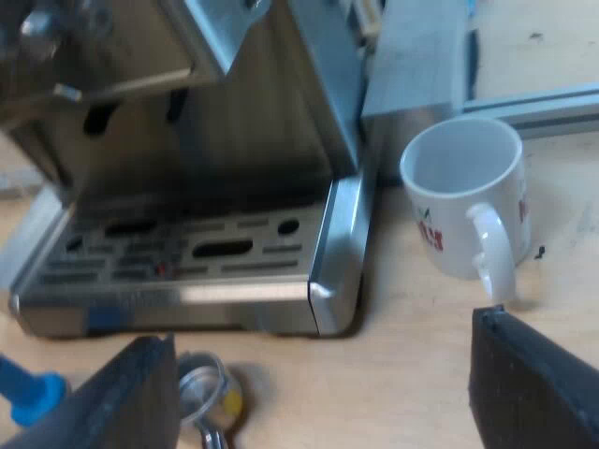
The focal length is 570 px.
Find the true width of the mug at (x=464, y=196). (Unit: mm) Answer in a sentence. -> A gripper closing on the mug at (x=464, y=196) needs an opening of about 78 millimeters.
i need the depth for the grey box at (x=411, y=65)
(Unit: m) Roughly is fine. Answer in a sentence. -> The z-distance from the camera to the grey box at (x=411, y=65) is 0.51 meters.
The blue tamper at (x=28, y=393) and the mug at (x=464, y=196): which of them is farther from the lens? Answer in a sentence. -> Ranking the blue tamper at (x=28, y=393) and the mug at (x=464, y=196) by depth, the farther comes out as the blue tamper.
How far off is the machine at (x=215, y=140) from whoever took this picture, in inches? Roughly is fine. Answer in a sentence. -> Along the camera's viewing axis, the machine at (x=215, y=140) is 19 inches out.
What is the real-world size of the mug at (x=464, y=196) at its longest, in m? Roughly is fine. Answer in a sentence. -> At its longest, the mug at (x=464, y=196) measures roughly 0.12 meters.
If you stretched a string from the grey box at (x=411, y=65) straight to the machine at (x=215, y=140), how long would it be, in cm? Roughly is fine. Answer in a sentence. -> The distance from the grey box at (x=411, y=65) to the machine at (x=215, y=140) is 19 centimeters.
